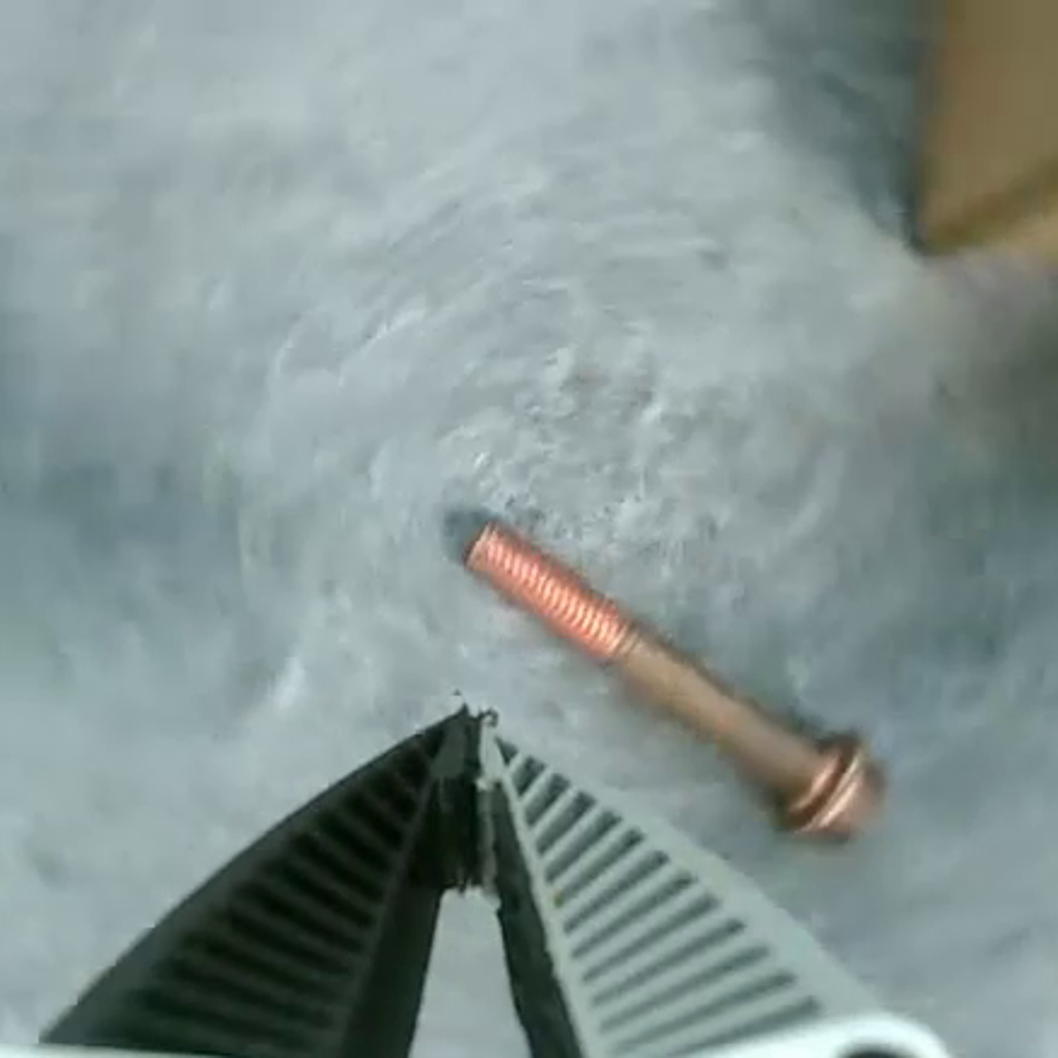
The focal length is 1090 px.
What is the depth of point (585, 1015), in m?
0.08
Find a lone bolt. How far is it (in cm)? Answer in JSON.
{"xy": [663, 677], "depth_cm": 17.9}
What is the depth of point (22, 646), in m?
0.17
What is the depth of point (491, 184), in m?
0.17
